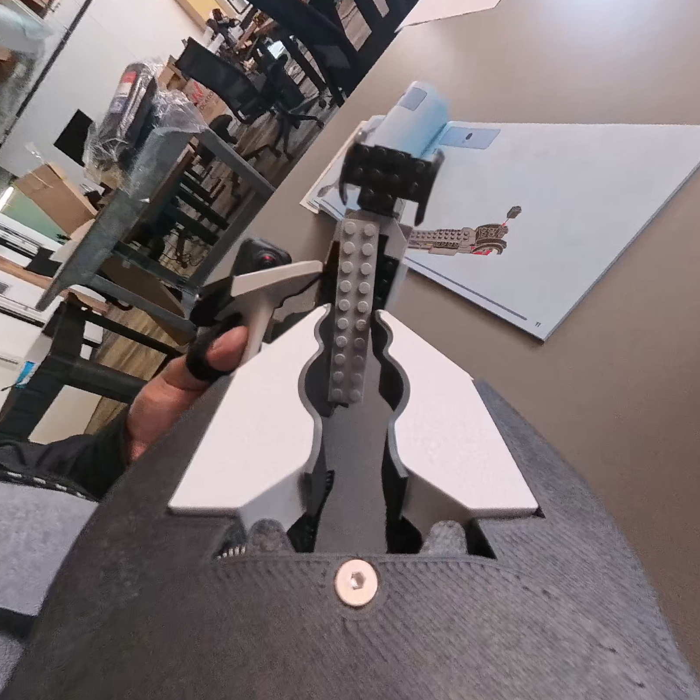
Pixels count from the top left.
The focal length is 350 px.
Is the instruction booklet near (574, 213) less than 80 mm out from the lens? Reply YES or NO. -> NO
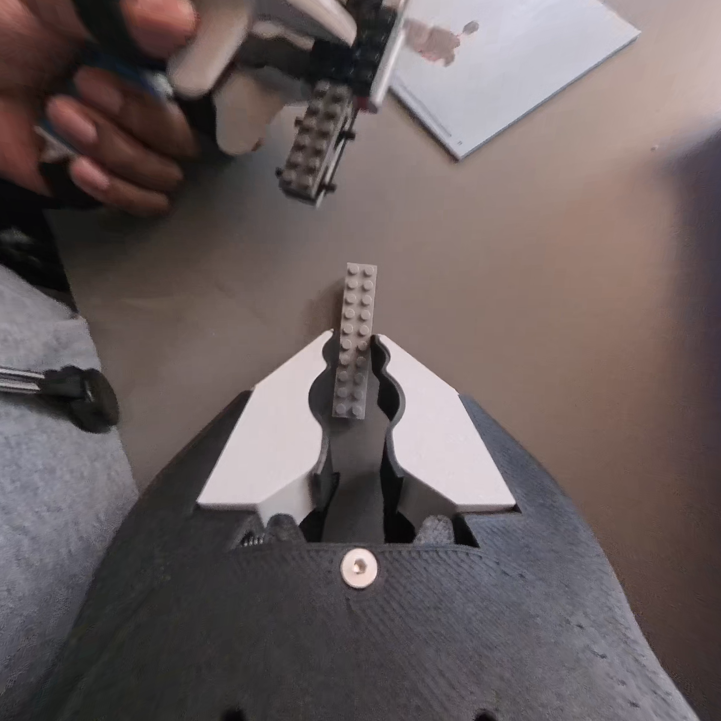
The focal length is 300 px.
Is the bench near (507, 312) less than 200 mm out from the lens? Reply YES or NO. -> YES
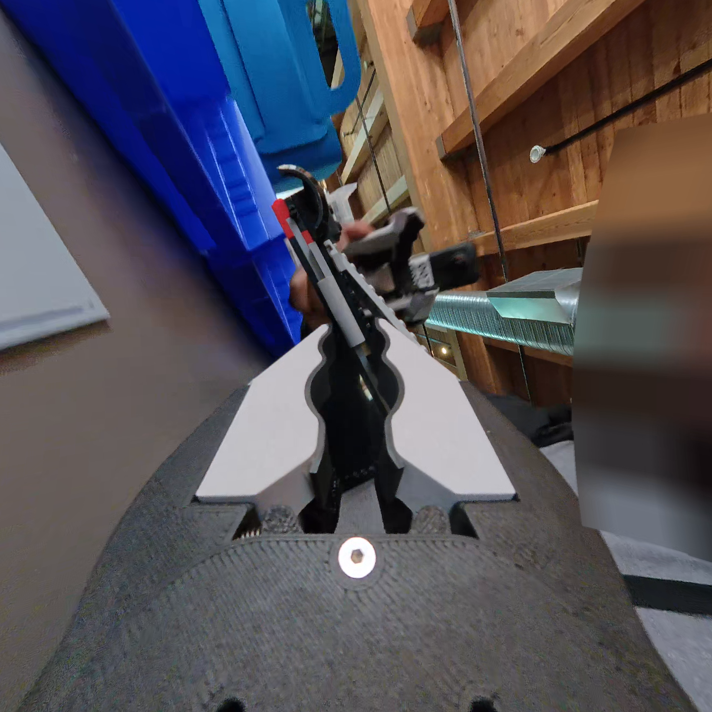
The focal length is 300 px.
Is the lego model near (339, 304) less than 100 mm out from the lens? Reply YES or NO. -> NO
